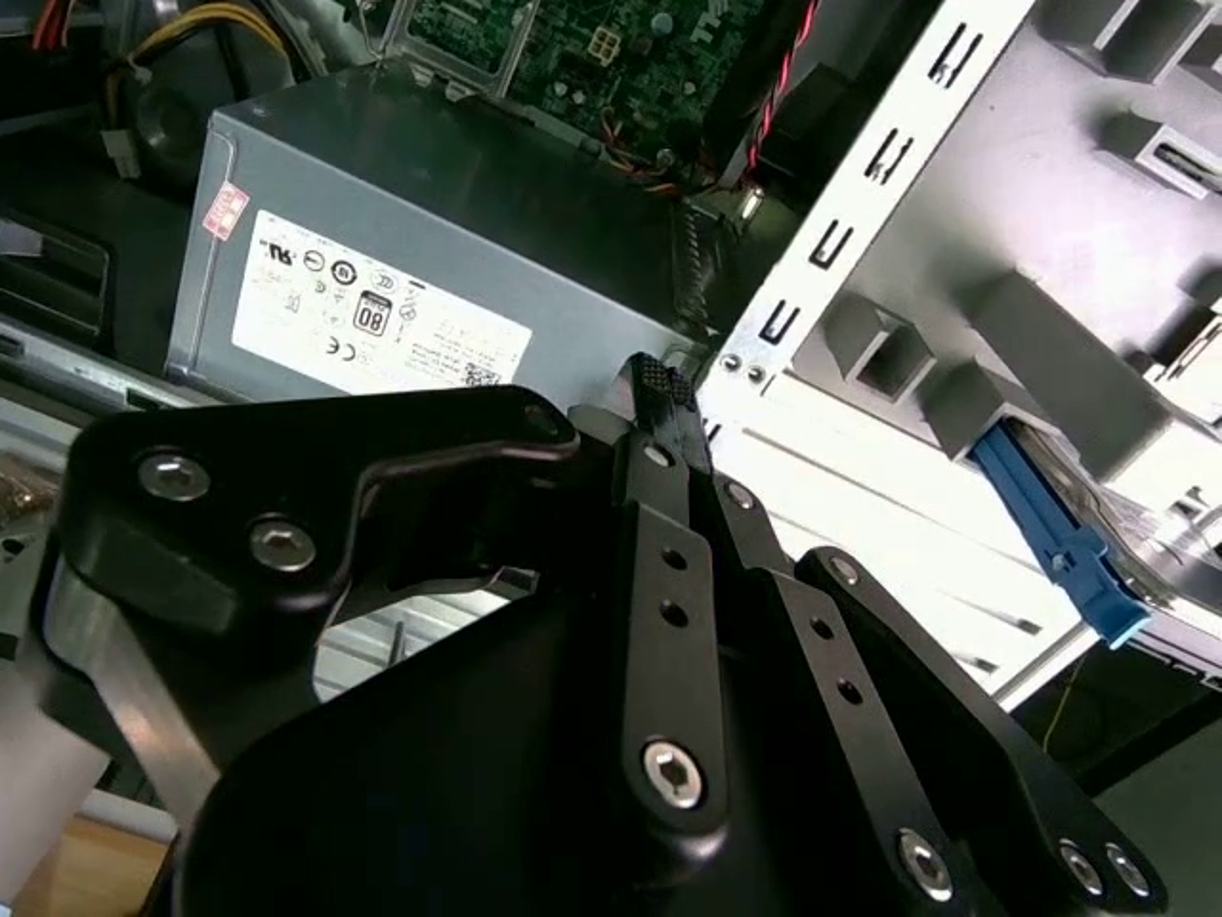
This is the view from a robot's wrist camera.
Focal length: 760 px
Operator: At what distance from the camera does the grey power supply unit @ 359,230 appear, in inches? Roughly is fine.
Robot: About 8 inches
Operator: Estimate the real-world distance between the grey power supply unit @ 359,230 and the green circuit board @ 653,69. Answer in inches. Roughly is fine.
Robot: About 6 inches
